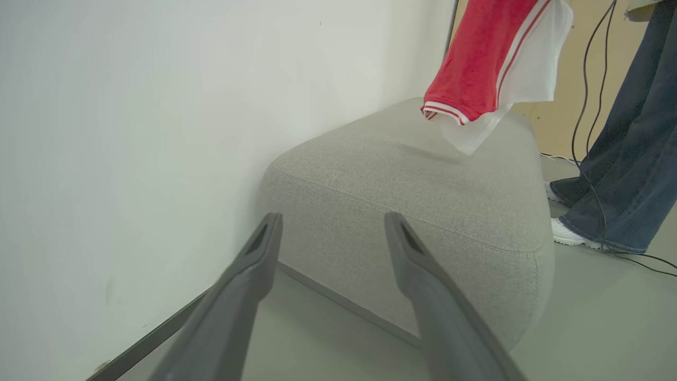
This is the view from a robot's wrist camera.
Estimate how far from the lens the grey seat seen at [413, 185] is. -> 43.5 centimetres
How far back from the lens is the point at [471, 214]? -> 38.4 centimetres
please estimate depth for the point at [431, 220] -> 39.0 centimetres
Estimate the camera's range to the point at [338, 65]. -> 72.9 centimetres
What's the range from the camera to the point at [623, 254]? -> 80.6 centimetres
